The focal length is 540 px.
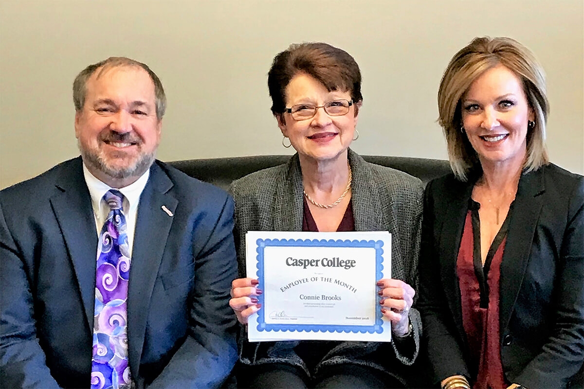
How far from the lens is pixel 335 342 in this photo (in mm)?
1724

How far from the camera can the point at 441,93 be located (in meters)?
1.67

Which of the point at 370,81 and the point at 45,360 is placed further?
the point at 370,81

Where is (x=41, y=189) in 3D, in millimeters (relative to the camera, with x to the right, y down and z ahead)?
(-717, -15, 1552)

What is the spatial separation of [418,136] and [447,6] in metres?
0.56

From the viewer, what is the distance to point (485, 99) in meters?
1.54

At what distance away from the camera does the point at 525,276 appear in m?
1.50

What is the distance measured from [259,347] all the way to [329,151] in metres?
0.66

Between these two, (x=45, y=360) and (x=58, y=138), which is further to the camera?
(x=58, y=138)

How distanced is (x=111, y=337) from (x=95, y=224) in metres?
0.32

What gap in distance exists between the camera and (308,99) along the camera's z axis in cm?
167

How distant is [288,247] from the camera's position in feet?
4.95

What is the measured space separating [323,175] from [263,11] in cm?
92

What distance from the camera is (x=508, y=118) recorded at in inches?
60.0

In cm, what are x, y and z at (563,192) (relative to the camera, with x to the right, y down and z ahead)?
(76, 0, 152)

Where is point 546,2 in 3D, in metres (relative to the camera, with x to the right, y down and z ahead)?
(1.05, -0.79, 2.23)

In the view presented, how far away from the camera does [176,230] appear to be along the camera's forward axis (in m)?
1.60

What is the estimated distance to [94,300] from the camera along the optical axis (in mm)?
1521

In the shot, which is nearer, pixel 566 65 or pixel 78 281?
pixel 78 281

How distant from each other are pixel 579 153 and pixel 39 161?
2.43m

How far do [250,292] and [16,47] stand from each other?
168 cm
